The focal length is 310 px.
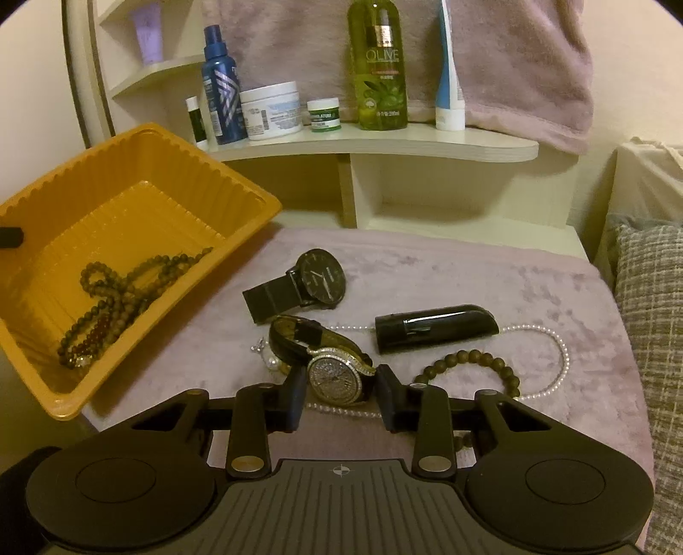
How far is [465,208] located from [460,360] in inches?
8.70

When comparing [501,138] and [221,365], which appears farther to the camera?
[501,138]

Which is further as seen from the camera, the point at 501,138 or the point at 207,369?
the point at 501,138

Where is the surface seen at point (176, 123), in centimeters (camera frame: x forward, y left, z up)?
(40.1, 25.4, 26.8)

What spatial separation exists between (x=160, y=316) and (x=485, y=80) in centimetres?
33.6

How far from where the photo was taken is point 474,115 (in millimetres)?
245

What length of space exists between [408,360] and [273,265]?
0.15 metres

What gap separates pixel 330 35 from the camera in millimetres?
248

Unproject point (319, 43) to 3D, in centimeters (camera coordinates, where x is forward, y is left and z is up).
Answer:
(25.6, 1.9, 26.3)

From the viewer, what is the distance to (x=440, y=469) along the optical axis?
2.12 inches

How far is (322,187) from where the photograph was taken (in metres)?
0.38

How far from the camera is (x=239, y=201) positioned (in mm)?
303

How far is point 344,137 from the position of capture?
255mm

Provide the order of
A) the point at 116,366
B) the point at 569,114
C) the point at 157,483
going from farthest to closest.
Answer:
the point at 569,114, the point at 116,366, the point at 157,483

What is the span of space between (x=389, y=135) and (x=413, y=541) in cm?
27.1

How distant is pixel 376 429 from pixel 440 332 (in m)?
0.07

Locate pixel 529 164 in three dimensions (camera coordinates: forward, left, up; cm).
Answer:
(26.7, -19.9, 13.5)

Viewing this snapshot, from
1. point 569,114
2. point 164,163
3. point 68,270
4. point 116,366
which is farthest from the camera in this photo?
point 164,163

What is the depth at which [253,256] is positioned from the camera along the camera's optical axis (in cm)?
29.5

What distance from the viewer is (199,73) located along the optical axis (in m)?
0.33

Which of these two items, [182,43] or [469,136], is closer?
[469,136]

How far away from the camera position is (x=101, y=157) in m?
0.25

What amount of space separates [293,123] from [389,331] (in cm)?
24.0
